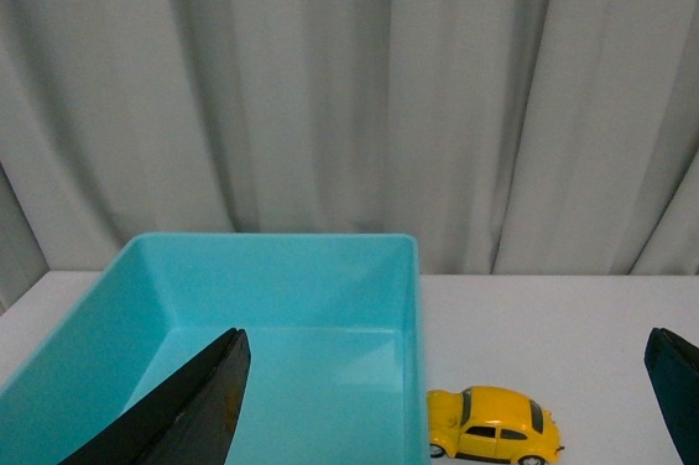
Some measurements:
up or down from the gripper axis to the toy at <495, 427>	down
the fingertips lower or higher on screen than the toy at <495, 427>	higher
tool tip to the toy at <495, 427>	10.7 inches
